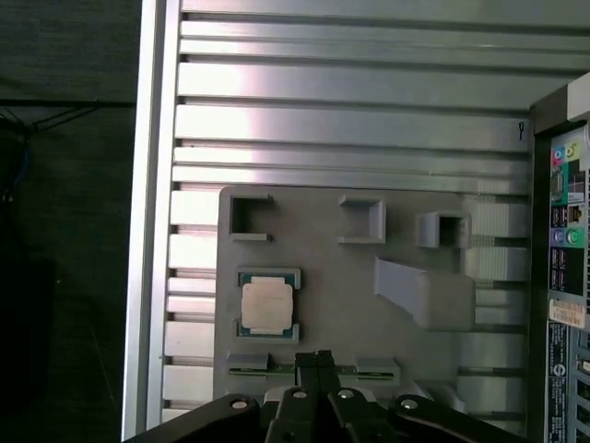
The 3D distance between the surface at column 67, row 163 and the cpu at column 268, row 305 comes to 117.1 centimeters.
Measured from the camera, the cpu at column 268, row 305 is 31.1 centimeters away.
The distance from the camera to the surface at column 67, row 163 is 119.3 centimeters.
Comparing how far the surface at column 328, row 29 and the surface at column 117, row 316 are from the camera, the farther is the surface at column 117, row 316.
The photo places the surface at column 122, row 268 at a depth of 117.5 centimeters.
